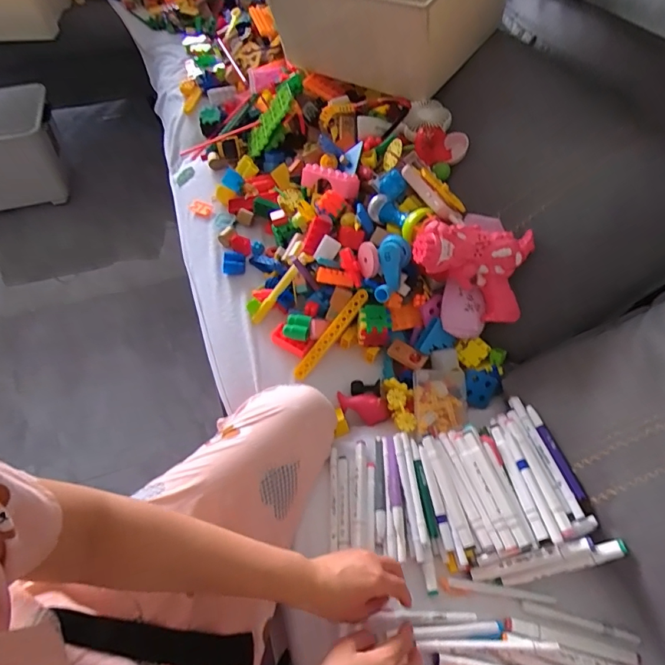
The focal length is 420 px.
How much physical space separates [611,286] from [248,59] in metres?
1.05

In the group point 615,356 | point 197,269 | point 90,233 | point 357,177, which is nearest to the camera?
point 615,356

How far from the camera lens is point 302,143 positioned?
91.0 centimetres

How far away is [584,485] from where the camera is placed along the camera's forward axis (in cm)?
52.0

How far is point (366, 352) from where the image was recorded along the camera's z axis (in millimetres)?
704

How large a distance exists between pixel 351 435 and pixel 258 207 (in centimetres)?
49.7

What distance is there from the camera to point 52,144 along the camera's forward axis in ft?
4.41

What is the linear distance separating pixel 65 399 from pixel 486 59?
150.9 centimetres

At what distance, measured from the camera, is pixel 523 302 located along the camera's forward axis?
27.18 inches

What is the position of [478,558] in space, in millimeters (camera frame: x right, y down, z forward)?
(182, 281, 529)

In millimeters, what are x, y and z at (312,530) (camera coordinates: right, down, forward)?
(-30, 290, 622)

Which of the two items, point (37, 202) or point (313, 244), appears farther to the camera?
point (37, 202)

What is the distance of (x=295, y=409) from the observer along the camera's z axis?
0.57 meters

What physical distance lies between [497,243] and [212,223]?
0.55 metres

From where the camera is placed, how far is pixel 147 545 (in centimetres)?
38.3

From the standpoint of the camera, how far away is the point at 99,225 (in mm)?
1537

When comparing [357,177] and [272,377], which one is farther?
[357,177]

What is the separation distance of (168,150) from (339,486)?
1.04 meters

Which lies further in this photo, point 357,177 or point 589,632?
point 357,177

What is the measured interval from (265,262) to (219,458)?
15.27 inches

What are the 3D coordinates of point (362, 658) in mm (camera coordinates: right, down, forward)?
(28, 311, 405)

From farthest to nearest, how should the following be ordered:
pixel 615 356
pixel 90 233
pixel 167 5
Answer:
pixel 90 233
pixel 167 5
pixel 615 356

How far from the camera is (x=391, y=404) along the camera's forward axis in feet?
2.16
